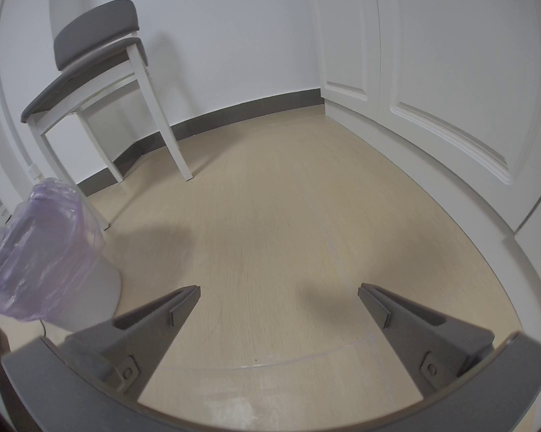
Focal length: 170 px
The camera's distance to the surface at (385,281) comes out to 0.213 m.
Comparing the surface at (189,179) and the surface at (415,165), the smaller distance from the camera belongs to the surface at (415,165).
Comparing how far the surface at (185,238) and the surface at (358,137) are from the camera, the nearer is the surface at (185,238).
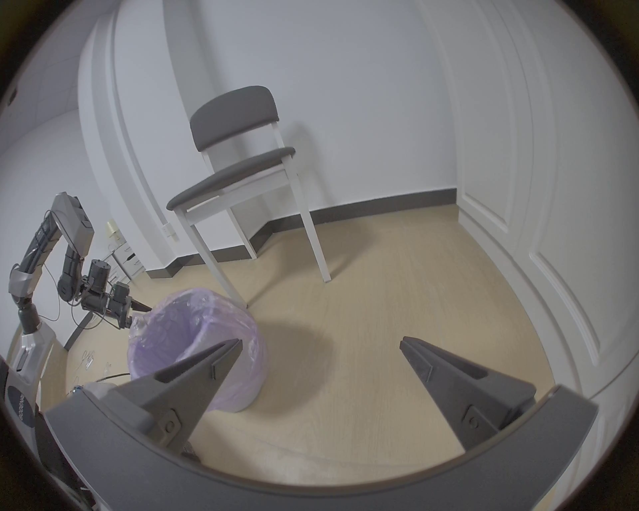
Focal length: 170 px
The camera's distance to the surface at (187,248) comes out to 1.047 m.
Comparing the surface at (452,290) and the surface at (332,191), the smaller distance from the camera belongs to the surface at (452,290).
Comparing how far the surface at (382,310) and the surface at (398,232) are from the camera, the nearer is the surface at (382,310).
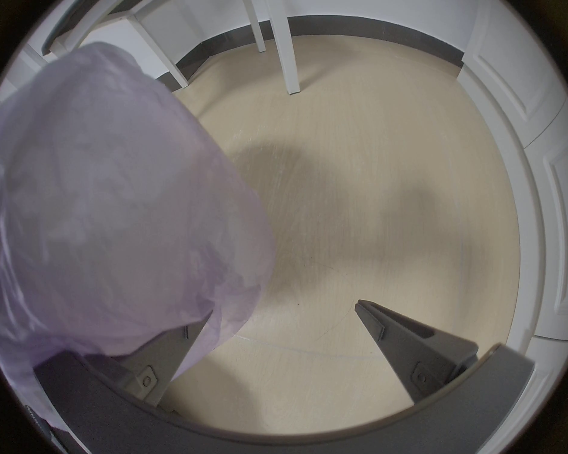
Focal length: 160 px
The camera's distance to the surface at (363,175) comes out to 0.222 m.
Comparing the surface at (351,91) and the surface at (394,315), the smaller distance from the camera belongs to the surface at (394,315).
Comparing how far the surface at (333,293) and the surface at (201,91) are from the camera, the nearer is the surface at (333,293).
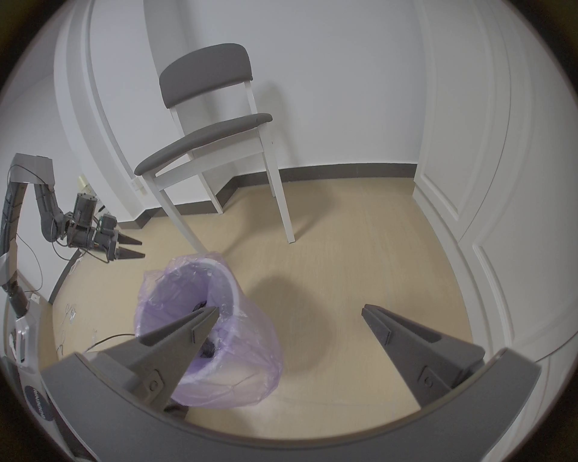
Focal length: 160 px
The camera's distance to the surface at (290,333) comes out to 0.371 m.
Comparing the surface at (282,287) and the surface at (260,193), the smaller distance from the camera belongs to the surface at (282,287).
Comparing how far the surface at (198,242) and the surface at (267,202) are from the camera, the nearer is the surface at (198,242).
